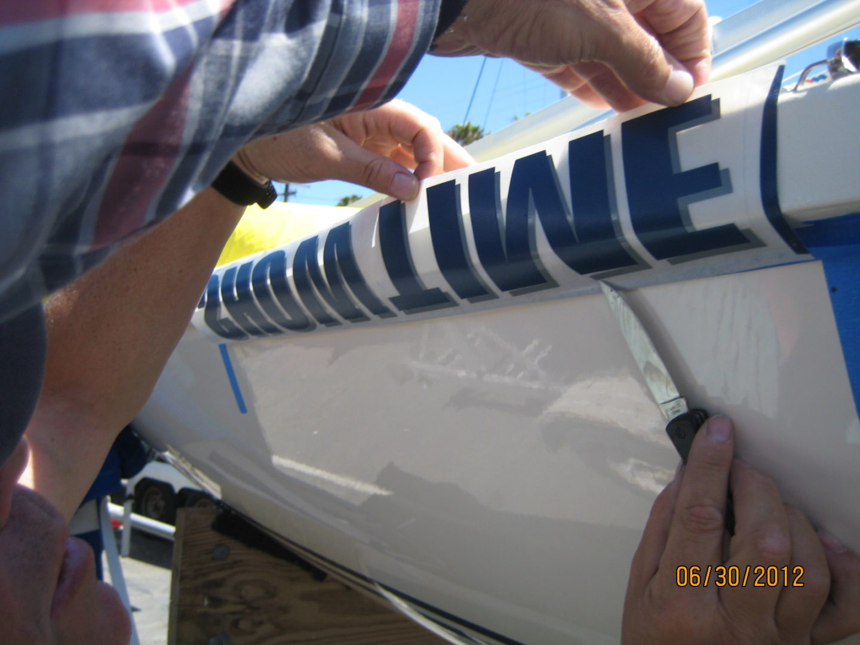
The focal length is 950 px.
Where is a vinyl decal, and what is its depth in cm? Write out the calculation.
Location: (537, 226)
Edges: (193, 316), (774, 162)
Apparent span = √((774 - 193)² + (316 - 162)²) = 601 px
Actual span ≈ 55.0 cm
Depth = focal length · actual span / apparent span = 950 · 55.0 / 601 = 86.9 cm
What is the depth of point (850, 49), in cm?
76.4
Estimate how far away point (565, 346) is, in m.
0.92
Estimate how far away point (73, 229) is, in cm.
53.5
